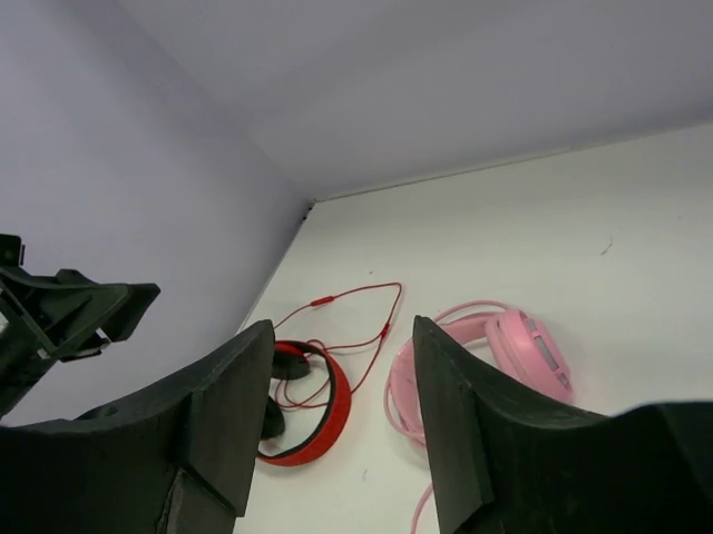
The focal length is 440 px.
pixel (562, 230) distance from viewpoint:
55.6 cm
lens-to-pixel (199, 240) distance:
89.2 cm
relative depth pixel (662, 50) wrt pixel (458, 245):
-15.6 cm
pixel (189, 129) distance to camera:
87.8 cm
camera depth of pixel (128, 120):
80.0 cm
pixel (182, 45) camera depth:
81.1 cm
